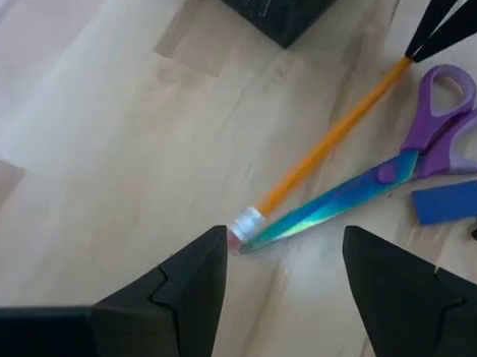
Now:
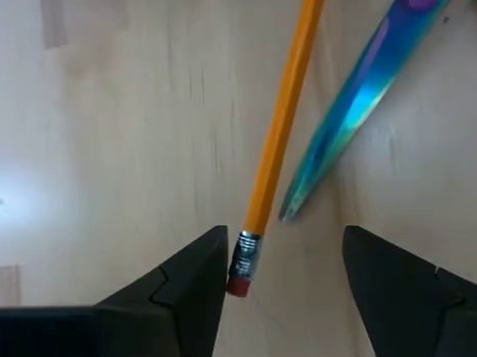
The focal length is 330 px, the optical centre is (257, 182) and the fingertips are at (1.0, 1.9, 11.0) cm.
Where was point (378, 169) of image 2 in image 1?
[308, 258]
